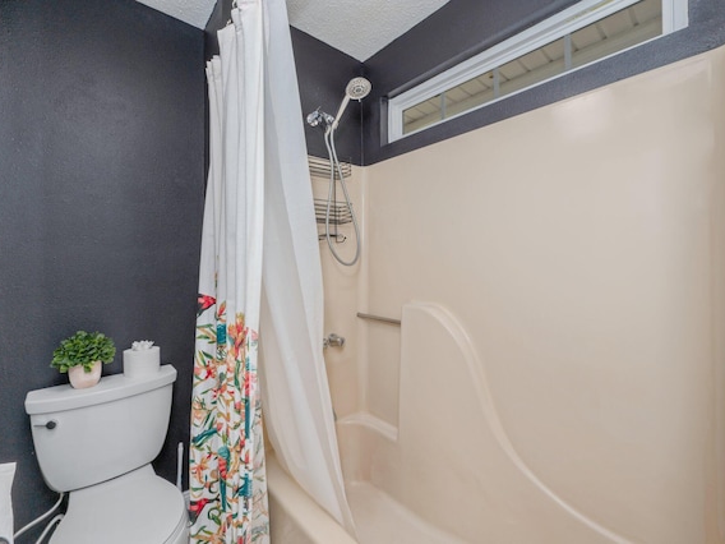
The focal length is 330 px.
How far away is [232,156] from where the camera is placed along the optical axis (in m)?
1.07

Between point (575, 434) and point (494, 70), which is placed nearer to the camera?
point (575, 434)

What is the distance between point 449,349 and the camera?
1416mm

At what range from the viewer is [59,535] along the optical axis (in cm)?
94

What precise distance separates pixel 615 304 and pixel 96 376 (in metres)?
1.87

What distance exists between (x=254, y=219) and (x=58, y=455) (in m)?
1.11

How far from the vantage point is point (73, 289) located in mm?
1311

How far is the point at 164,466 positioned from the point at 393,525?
1.12 m

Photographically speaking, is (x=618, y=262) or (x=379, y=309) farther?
(x=379, y=309)

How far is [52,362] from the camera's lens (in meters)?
1.18

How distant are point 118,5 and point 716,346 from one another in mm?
2492

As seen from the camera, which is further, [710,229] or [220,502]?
[220,502]

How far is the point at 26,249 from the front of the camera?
4.00 ft

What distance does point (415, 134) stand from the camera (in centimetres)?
166

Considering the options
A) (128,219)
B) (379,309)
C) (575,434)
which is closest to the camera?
(575,434)

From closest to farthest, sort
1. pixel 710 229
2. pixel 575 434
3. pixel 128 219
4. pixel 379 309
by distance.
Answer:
pixel 710 229 → pixel 575 434 → pixel 128 219 → pixel 379 309

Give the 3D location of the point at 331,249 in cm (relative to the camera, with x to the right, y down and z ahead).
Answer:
(-17, -12, 174)

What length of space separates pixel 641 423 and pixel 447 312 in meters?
0.71

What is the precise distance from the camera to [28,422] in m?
1.23

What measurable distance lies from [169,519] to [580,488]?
1345mm

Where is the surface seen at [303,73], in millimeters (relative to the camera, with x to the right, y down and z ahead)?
(-309, -1023, 1668)

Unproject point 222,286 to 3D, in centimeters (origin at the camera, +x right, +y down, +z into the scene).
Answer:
(-49, 5, 113)

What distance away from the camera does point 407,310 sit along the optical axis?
1595mm
